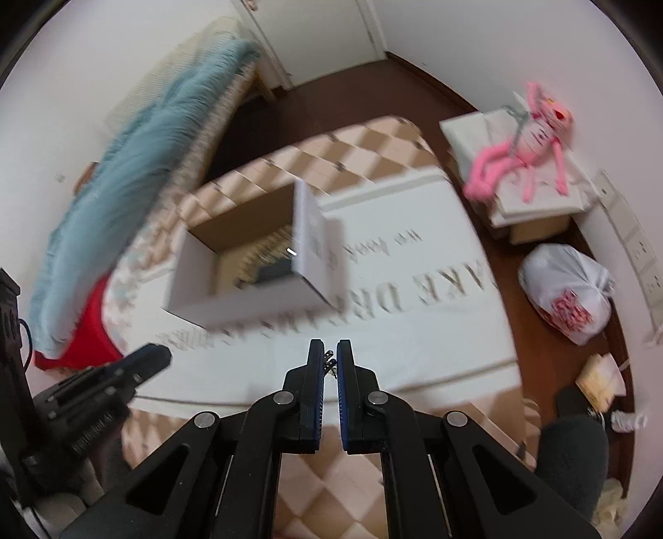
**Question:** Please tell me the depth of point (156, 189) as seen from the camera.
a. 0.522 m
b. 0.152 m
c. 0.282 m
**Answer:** a.

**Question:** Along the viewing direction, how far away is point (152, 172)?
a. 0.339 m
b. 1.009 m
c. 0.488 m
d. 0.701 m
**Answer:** c.

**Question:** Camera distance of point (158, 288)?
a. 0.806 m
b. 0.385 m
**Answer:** b.

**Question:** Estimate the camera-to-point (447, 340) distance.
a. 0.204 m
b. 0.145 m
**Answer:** a.

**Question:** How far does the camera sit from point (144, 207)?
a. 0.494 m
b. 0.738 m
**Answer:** a.

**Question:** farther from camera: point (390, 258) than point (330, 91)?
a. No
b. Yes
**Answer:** a.

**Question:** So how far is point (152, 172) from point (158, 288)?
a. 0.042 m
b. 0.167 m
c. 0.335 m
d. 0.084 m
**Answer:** c.

